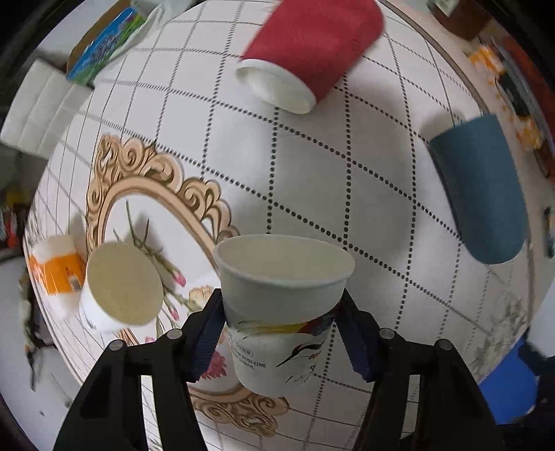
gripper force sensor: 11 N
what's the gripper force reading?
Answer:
The gripper force sensor reads 11 N.
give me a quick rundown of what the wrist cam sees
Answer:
The black gripper fingers are around a white cup with a colored print, above a round table with a light, patterned cover. A red cup, a dark blue cup and more pale cups lie around it. The area past the table edge is dark and cluttered.
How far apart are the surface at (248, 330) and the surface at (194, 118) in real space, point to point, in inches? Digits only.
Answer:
7.0
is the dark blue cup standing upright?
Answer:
No, it's lying on its side.
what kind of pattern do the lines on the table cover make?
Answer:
Dark dotted lines cross each other to form a grid.
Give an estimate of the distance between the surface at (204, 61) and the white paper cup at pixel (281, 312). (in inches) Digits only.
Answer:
9.4
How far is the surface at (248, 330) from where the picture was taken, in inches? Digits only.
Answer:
3.5
